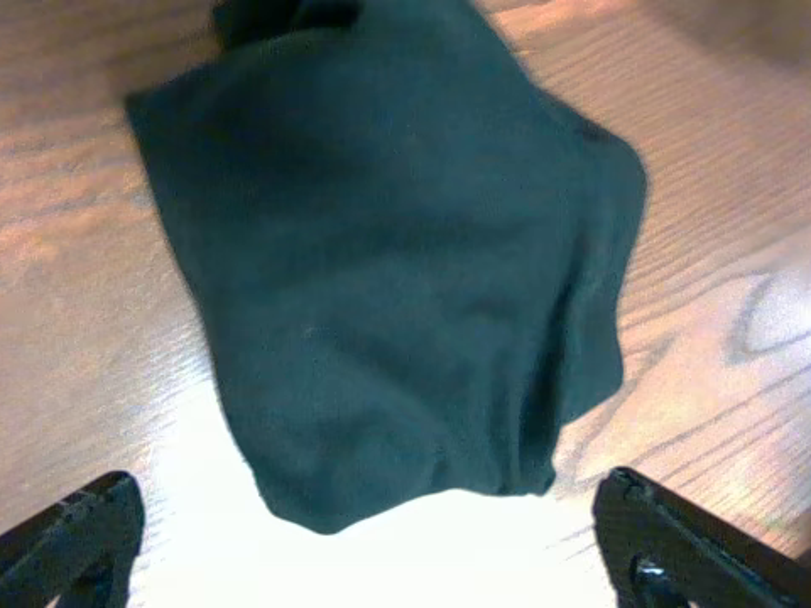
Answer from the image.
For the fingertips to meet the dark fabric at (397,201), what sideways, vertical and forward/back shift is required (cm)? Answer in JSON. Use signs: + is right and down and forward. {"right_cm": 1.2, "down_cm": -0.7, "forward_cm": 16.4}
